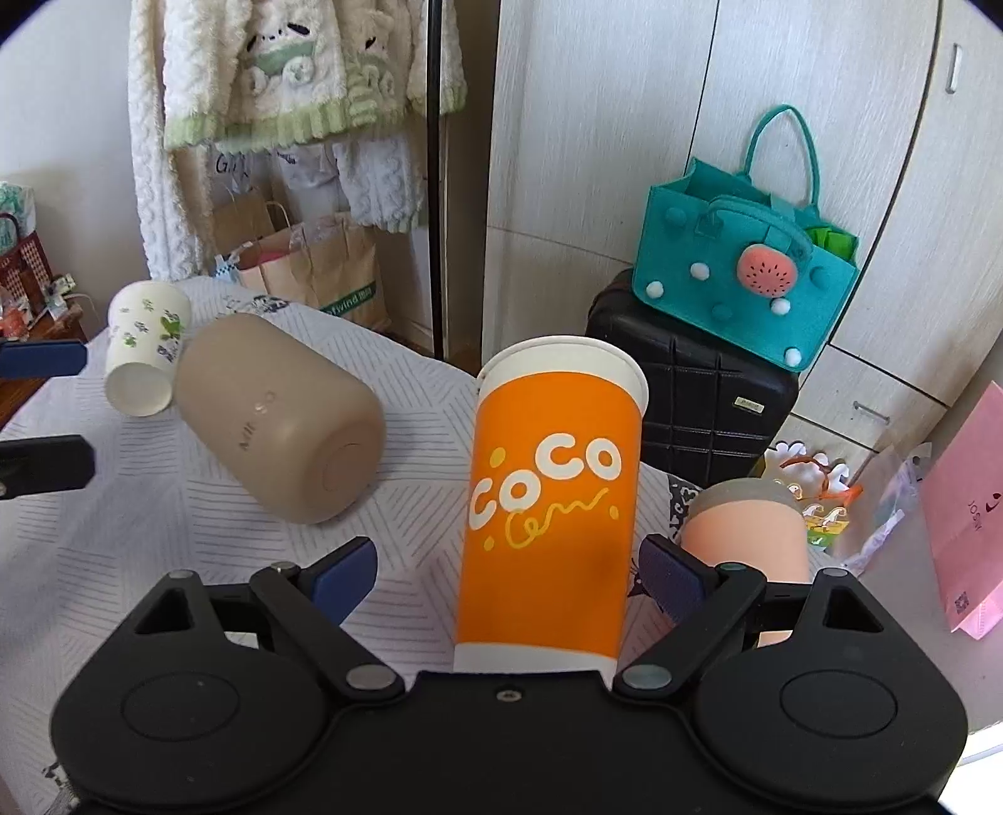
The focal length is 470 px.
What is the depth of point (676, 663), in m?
0.058
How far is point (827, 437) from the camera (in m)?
0.847
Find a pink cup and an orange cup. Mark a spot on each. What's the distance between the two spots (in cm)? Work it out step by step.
Pink cup: at (742, 533), depth: about 17.3 cm
Orange cup: at (552, 501), depth: about 16.2 cm
Offset across the image: about 8.4 cm
Depth offset = 17.3 - 16.2 = 1.1 cm
Distance = sqrt(offset across the image^2 + depth offset^2) = sqrt(8.4^2 + 1.1^2) = 8.5 cm
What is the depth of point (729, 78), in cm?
49.4
